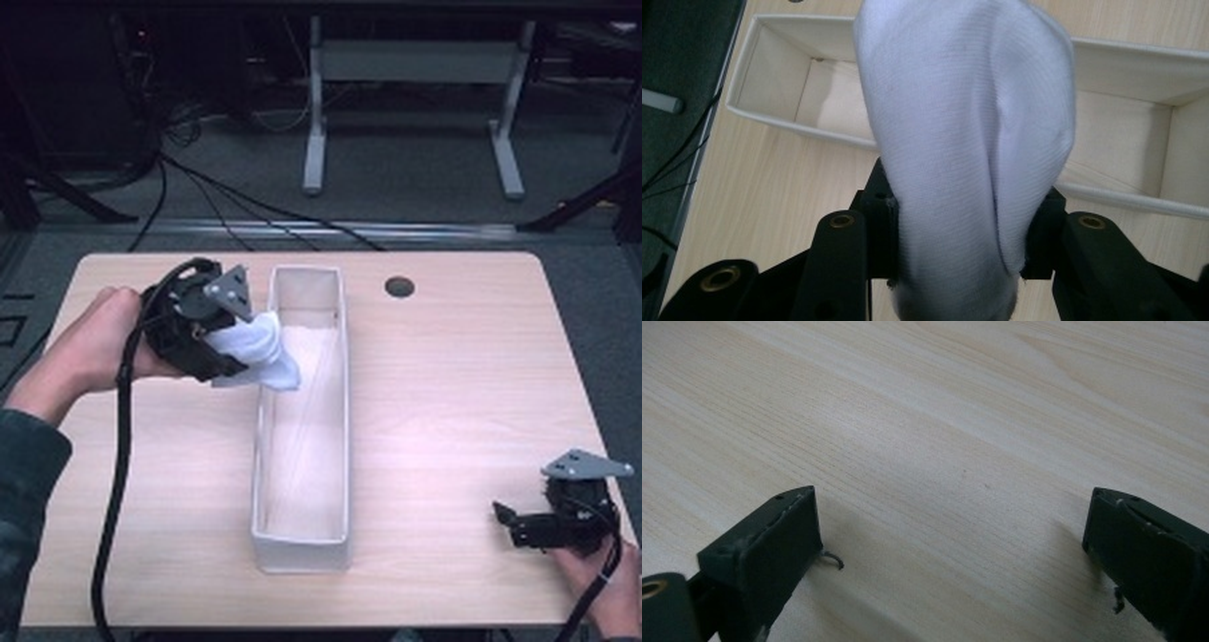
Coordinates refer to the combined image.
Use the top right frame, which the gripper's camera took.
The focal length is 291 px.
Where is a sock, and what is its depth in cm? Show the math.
Location: (963, 134)
Opposite edges: (882, 160), (1065, 160)
Size in the image = 1065 - 882 = 183 px
True size ~ 4.8 cm
Distance = focal length * true size / size in the image = 291 * 4.8 / 183 = 7.6 cm
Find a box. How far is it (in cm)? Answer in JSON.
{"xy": [776, 74], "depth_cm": 33.3}
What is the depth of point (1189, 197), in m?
0.218
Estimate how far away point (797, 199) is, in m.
0.362
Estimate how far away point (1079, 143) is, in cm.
28.0
